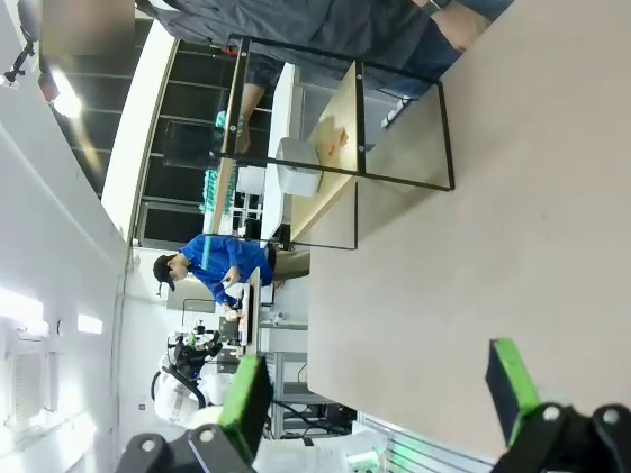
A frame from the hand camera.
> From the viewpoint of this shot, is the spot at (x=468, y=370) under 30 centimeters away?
No
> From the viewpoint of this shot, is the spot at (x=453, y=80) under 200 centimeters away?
Yes
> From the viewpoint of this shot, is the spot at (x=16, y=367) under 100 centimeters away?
No
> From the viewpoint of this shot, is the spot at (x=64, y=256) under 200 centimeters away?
No
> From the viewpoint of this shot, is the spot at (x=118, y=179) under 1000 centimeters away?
Yes
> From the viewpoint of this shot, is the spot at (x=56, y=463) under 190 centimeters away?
No
